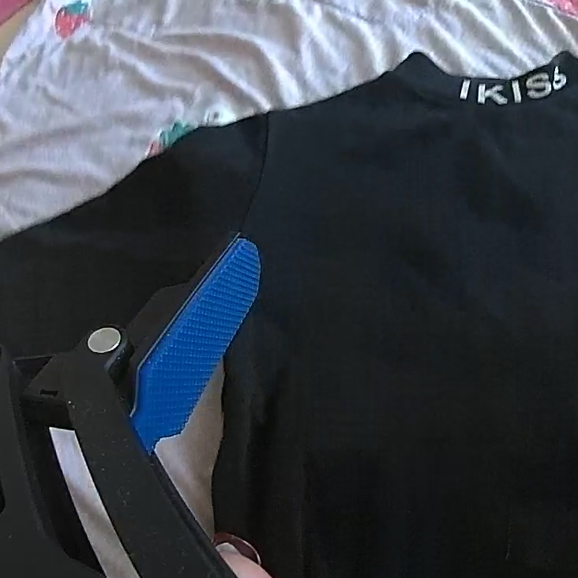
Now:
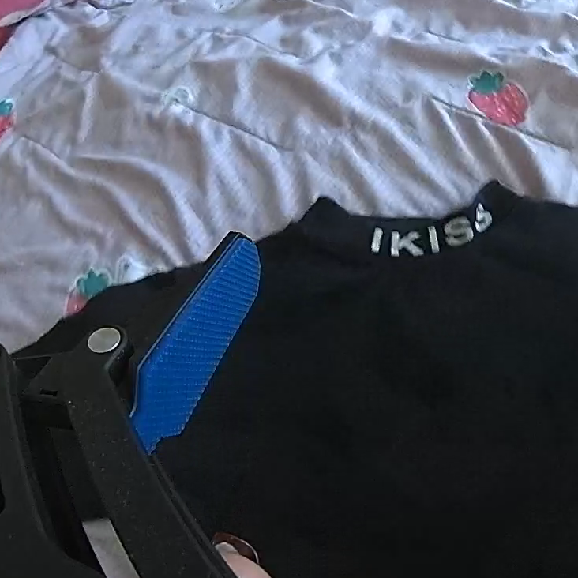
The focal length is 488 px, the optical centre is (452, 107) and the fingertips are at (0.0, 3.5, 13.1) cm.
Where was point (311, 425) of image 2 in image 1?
[400, 244]
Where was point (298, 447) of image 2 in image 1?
[386, 265]
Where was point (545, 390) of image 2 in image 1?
out of view
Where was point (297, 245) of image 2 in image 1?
[390, 90]
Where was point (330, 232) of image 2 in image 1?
[421, 81]
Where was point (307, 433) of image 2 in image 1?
[396, 251]
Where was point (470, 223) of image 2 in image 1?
[548, 80]
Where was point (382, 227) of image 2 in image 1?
[469, 80]
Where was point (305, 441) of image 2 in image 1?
[394, 259]
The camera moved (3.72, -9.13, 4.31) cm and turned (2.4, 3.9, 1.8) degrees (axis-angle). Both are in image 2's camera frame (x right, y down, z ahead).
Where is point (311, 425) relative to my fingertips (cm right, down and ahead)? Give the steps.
In image 1: (400, 244)
Lens distortion: too large to triangulate
Depth by eye: about 22.8 cm
Right of the camera: about -8.2 cm
Down from the camera: about 18.3 cm
Offset = (right, down, depth) - fingertips = (-8.2, 18.3, 22.8) - (0.0, 3.5, 13.1) = (-8.2, 14.8, 9.7) cm
Is that point where the fingertips would close? no
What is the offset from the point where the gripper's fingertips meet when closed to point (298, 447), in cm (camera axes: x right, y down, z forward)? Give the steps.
In image 1: (386, 265)
Lens distortion: too large to triangulate
Depth by eye: about 21.6 cm
Right of the camera: about -8.7 cm
Down from the camera: about 19.2 cm
Offset = (right, down, depth) - fingertips = (-8.7, 19.2, 21.6) - (0.0, 3.5, 13.1) = (-8.7, 15.7, 8.5) cm
Is that point where the fingertips would close? no
